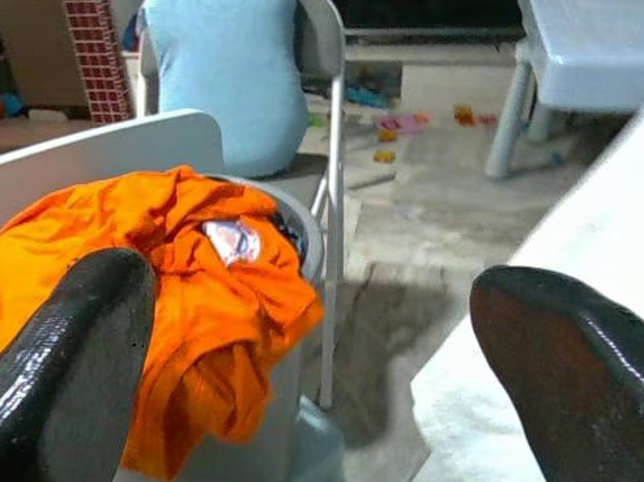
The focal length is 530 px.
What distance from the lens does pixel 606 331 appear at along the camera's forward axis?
0.073 meters

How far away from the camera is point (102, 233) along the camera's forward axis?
43.9 centimetres

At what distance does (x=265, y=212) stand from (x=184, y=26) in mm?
672

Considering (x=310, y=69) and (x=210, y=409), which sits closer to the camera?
(x=210, y=409)

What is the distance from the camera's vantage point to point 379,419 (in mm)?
1082

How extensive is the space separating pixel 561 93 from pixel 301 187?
0.584m

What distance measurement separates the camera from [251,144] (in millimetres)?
1011

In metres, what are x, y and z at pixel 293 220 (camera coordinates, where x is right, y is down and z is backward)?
(-0.031, -0.022, -0.575)

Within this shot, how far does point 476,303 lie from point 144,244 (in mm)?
352

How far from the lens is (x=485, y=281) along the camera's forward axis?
0.106 metres

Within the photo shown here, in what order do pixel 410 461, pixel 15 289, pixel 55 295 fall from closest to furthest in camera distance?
1. pixel 55 295
2. pixel 15 289
3. pixel 410 461

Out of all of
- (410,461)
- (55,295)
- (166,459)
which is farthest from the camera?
(410,461)

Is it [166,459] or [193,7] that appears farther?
[193,7]

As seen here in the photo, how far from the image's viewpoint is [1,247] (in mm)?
470

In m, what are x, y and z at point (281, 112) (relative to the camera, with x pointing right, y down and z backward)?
(-0.077, -0.241, -1.009)

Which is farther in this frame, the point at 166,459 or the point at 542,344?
the point at 166,459

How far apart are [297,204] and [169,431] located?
11.38 inches

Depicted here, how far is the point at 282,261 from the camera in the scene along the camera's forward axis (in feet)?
1.478

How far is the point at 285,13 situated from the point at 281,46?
0.202 ft

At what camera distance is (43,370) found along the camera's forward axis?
61mm

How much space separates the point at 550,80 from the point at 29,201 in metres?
0.562

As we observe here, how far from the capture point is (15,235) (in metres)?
0.487

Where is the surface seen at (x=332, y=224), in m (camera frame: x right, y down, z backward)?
(0.020, -0.032, -1.067)
